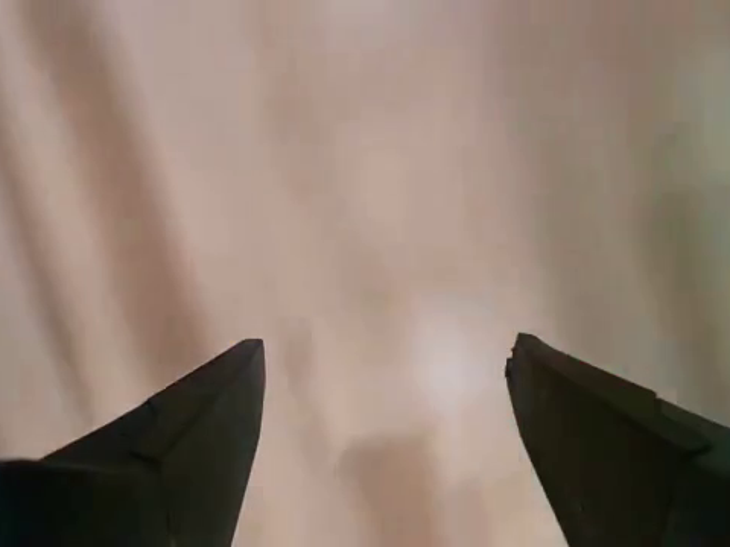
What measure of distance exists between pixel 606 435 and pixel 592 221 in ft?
0.39

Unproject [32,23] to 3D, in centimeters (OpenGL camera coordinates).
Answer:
(-15.0, 11.3, -21.7)

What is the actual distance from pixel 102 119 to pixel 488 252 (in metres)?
0.18

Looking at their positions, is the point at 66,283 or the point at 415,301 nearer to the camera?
the point at 415,301

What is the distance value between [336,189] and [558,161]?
8.2 centimetres

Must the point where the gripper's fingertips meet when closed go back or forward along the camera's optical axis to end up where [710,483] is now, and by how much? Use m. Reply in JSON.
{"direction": "back", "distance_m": 0.053}

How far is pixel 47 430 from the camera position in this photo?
0.25 meters

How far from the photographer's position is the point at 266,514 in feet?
0.73

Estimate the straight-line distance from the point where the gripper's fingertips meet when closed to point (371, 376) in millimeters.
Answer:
97

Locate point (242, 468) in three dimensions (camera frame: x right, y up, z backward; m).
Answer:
(-0.022, -0.036, -0.089)

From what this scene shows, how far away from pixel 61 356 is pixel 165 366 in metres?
0.06

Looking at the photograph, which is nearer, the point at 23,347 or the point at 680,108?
the point at 680,108

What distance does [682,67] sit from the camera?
6.48 inches

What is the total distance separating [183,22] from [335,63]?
0.225ft

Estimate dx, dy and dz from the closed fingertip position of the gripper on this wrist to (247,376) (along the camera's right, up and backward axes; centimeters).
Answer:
(-2.8, 0.0, 2.0)

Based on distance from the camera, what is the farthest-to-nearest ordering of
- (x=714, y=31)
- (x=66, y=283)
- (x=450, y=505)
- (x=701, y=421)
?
1. (x=66, y=283)
2. (x=450, y=505)
3. (x=714, y=31)
4. (x=701, y=421)

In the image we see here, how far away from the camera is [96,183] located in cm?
22.0

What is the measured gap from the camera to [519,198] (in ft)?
0.59

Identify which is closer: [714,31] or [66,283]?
[714,31]

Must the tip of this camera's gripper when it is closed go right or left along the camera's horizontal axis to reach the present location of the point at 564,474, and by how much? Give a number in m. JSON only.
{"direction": "right", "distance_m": 0.028}

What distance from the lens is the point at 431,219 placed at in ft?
0.62

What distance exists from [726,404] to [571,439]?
132 millimetres

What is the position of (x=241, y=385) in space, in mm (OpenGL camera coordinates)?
(-22, -20, -86)

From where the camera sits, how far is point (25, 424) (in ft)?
0.82

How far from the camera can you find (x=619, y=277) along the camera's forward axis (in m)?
0.18

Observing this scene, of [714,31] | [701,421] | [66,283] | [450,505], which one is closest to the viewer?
[701,421]

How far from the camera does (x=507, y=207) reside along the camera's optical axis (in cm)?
18.3
